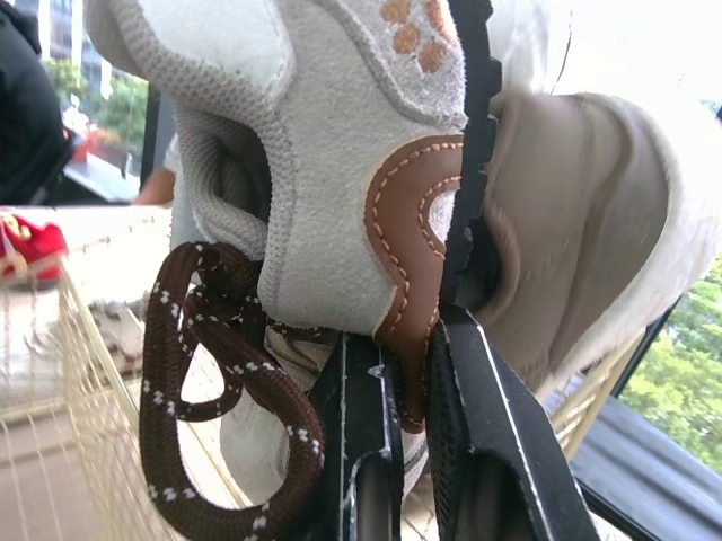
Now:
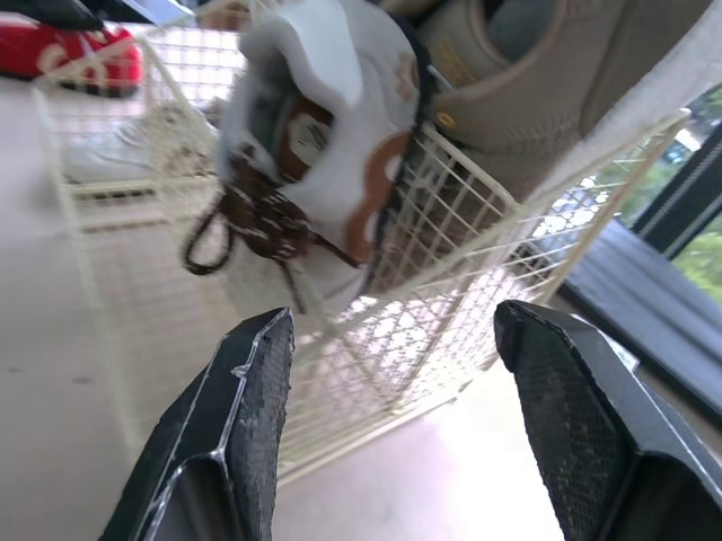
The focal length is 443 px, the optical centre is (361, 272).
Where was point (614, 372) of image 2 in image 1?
on the gripper
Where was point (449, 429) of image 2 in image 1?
out of view
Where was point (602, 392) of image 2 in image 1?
on the gripper
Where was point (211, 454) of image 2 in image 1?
on the gripper
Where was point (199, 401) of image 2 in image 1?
on the gripper
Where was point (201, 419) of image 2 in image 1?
on the gripper
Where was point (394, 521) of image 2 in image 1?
out of view
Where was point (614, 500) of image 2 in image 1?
on the gripper
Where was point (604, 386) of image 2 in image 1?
on the gripper
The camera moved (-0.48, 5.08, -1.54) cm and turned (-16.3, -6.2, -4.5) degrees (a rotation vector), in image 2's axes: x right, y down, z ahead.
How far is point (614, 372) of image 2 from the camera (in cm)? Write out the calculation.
Same point in image 1: it moves with the camera, so can't triangulate
Depth ≈ 6.7 cm
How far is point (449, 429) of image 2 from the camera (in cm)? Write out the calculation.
Same point in image 1: out of view, so can't triangulate
Depth ≈ 30.3 cm
